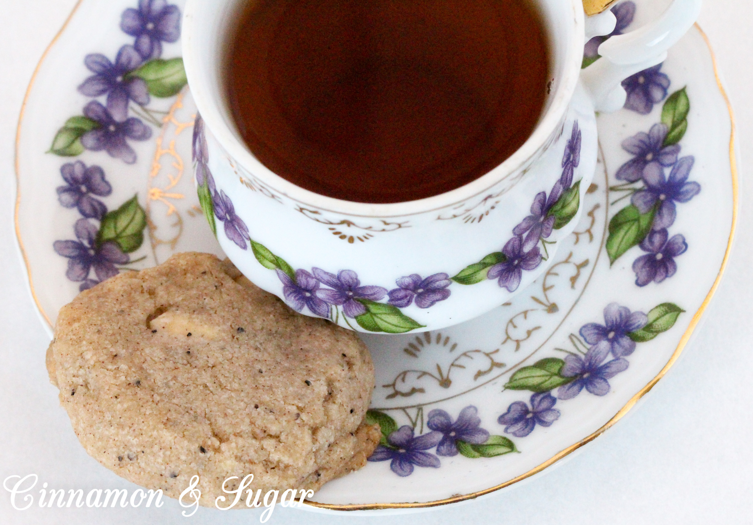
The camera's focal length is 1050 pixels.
Please determine how far apart the white chocolate chip in cookie at 183,325 and the shortbread cookie at 209,382 are.
1.4 cm
What's the physical length of the shortbread cookie at 209,382?
6.4 cm
Before I go further, how long is the white chocolate chip in cookie at 183,325?
1.4 cm
